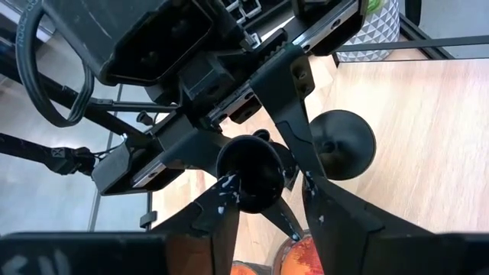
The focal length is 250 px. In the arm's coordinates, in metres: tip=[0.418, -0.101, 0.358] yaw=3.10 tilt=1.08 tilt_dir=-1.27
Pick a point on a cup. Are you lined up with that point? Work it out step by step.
Cup: pixel (248, 172)
Spot straight below the gripper: (360, 257)
Offset right in the picture: about -0.007 m
Offset up in the picture: about 0.004 m
Picture right, in the arm's axes = (cos(yaw), sin(yaw)) = (cos(3.10), sin(3.10)) = (-0.999, 0.042)
Picture up, in the arm's axes = (-sin(yaw), cos(yaw)) = (-0.042, -0.999)
Move = offset right * picture right + offset up * picture up = -0.007 * (-0.999, 0.042) + 0.004 * (-0.042, -0.999) = (0.007, -0.004) m
Goal = tip + move = (0.418, -0.101) + (0.007, -0.004) = (0.425, -0.105) m
Length of the move = sqrt(0.007^2 + (-0.004)^2) = 0.008 m
Lined up (within 0.02 m)? 0.008 < 0.02, so yes
